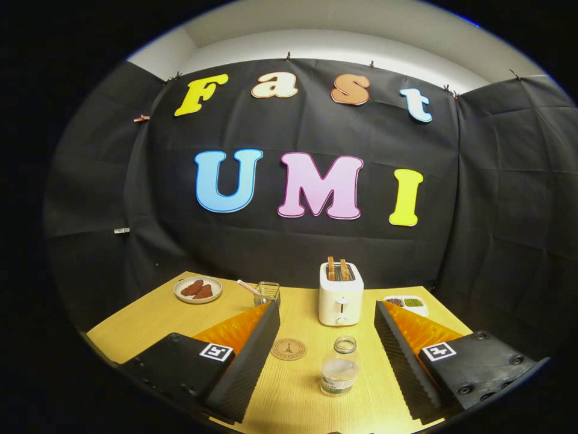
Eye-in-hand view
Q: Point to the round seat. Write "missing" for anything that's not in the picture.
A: missing
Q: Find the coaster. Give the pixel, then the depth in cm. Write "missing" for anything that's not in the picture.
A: (288, 349), 37 cm
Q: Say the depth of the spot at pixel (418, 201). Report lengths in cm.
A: approximately 75 cm
